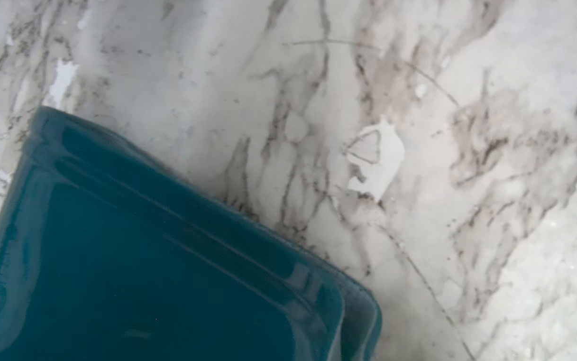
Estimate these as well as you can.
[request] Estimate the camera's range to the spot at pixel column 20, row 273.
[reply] 15.2 cm
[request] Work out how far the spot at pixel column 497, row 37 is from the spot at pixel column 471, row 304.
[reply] 8.0 cm
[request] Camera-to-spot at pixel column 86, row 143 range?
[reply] 14.7 cm
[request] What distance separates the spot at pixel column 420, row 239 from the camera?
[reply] 10.0 cm
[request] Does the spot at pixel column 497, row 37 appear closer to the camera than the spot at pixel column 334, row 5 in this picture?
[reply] yes
